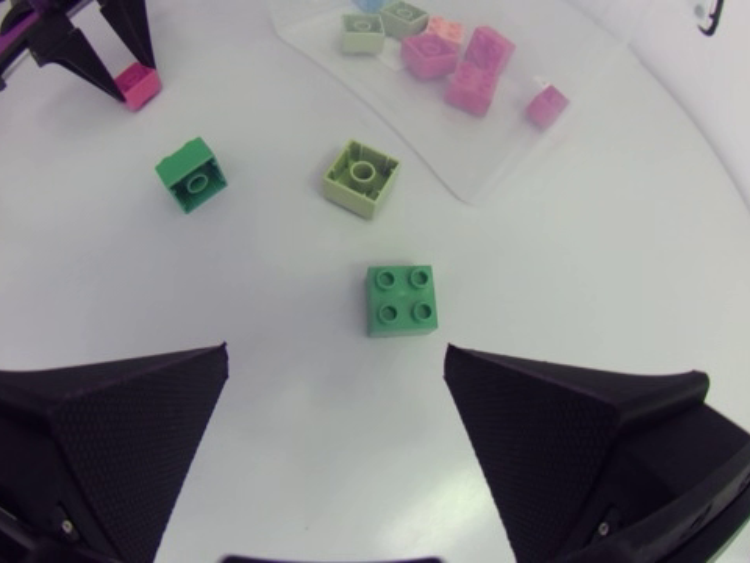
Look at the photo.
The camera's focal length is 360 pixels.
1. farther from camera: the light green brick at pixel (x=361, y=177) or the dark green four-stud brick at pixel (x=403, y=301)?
the light green brick
